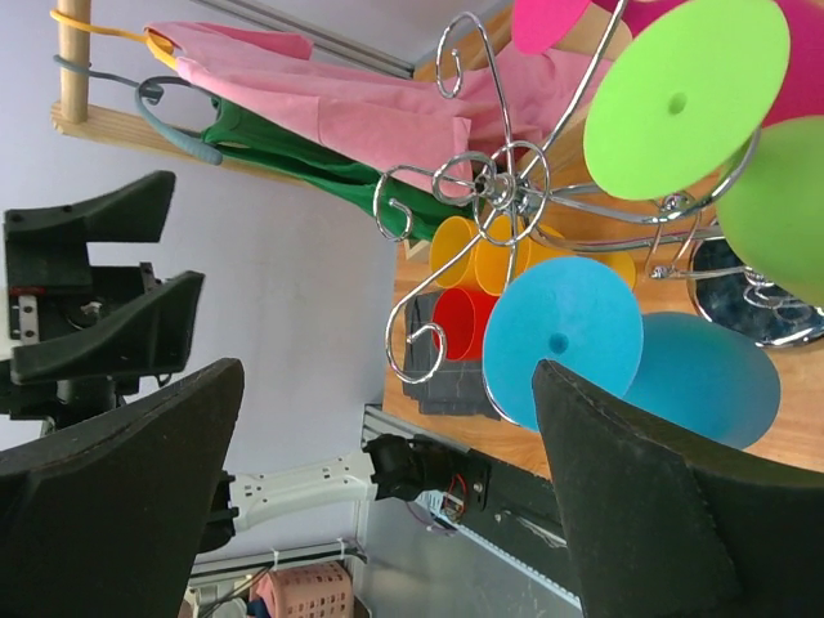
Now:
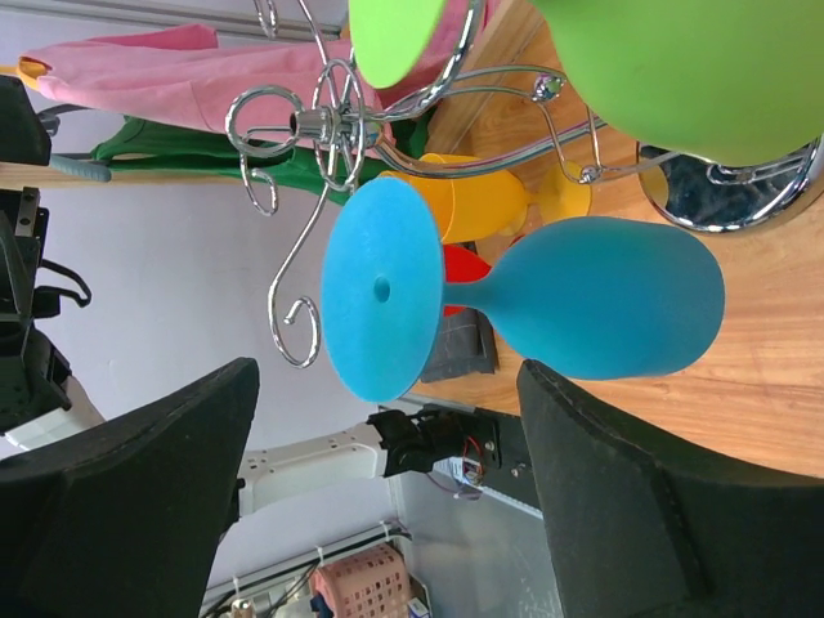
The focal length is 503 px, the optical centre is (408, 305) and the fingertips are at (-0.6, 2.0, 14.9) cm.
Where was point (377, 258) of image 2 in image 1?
[563, 317]
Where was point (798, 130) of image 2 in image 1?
out of view
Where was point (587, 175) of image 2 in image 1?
[659, 272]
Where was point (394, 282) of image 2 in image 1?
[576, 340]
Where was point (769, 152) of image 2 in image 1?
out of view
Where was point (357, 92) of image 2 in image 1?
[543, 174]
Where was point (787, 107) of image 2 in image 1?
out of view
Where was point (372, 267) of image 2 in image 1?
[554, 323]
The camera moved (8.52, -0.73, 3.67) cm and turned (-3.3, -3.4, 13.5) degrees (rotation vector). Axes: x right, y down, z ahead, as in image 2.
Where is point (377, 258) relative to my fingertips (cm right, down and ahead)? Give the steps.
Match in image 1: (563, 317)
Lens distortion: small
With the camera's turn undone = (563, 317) rotated by (3.3, 3.4, -13.5) degrees = (592, 247)
Disparity in x = 592 - 377 = 215 px
Pixels from centre = 592 - 408 = 184 px
Depth = (focal length × move right - pixels from centre × move ahead) / disparity = (503 × 8.52 - 184 × 3.67) / 215 = (4285.56 - 675.28) / 215 = 3610.28 / 215 = 16.8 cm
Right of the camera = (x - centre x) × depth / focal length = (377 - 408) × 16.8 / 503 = -1.0 cm
Down from the camera = (y - centre y) × depth / focal length = (258 - 305) × 16.8 / 503 = -1.6 cm
Offset = (right, down, depth) - fingertips = (-1.0, -1.6, 16.8) - (-0.6, 2.0, 14.9) = (-0.4, -3.6, 1.9) cm
If I closed now, would that point be between the fingertips? no
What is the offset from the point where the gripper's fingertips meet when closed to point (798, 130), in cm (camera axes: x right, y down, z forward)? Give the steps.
Match in image 1: out of view, so can't triangulate
Estimated depth ≈ 18.1 cm
Right of the camera ≈ 14.3 cm
Down from the camera ≈ -6.4 cm
Offset = (right, down, depth) - fingertips = (14.3, -6.4, 18.1) - (-0.6, 2.0, 14.9) = (14.9, -8.4, 3.2) cm
If I closed now, would that point be between the fingertips? no
